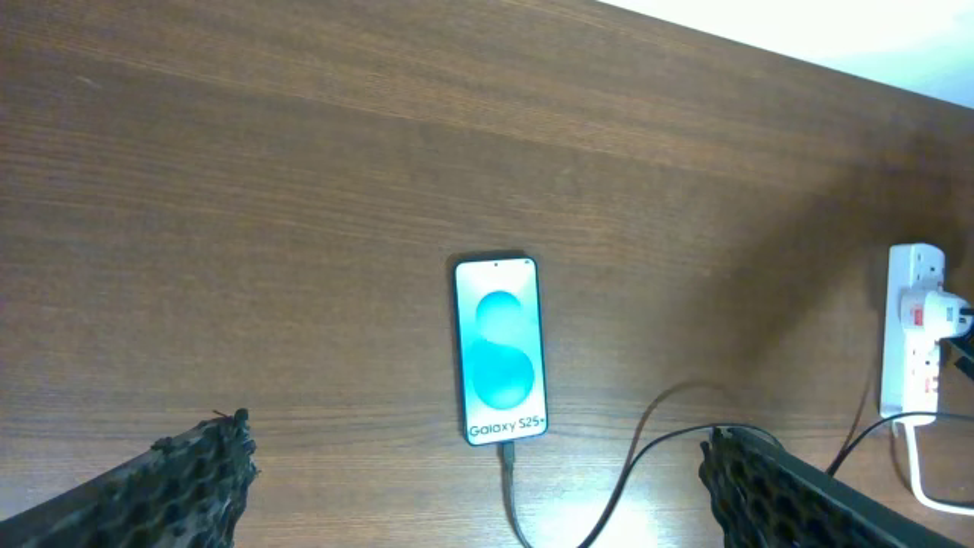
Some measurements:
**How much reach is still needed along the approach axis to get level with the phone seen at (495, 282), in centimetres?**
31.1

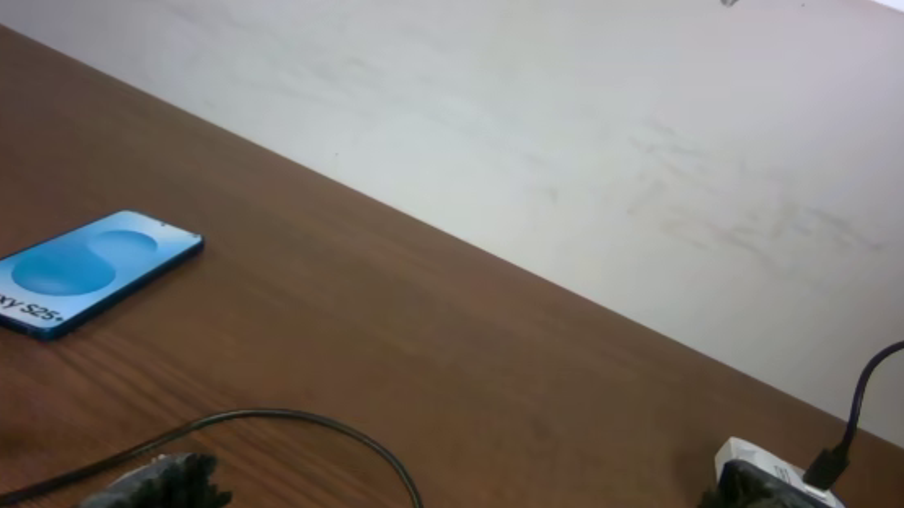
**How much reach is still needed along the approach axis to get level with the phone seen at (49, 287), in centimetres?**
23.8

